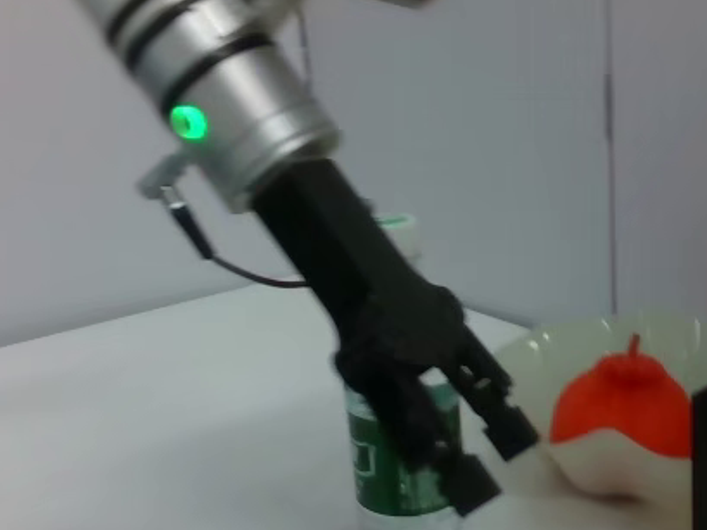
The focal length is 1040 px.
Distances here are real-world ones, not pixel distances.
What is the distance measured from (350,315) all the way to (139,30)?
14.5cm

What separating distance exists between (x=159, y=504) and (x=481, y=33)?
1.521 feet

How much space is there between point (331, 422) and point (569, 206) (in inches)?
10.13

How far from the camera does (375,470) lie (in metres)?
0.526

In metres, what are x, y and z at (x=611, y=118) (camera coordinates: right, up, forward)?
(0.188, 0.107, 0.763)

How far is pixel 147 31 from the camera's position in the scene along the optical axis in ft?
1.450

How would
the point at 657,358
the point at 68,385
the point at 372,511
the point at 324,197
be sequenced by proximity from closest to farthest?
1. the point at 324,197
2. the point at 372,511
3. the point at 657,358
4. the point at 68,385

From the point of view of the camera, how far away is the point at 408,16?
0.946 meters

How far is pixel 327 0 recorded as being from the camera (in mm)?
1054

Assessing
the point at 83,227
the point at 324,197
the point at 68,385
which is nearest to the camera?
the point at 324,197

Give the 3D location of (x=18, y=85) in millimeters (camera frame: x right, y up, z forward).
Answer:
(-297, 159, 965)

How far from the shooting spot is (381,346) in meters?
0.410

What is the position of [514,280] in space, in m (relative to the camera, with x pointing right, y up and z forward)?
(0.139, -0.013, 0.899)

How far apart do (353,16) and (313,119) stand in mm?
608

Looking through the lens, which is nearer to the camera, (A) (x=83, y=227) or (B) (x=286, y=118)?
(B) (x=286, y=118)

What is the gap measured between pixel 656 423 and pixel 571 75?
0.319 meters

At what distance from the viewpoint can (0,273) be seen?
0.984m

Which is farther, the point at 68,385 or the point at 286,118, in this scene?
the point at 68,385

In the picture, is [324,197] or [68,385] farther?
[68,385]

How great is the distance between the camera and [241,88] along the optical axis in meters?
0.436

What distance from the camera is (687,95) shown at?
0.700 m

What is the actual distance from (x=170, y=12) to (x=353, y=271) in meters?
0.130

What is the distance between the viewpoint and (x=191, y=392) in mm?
822
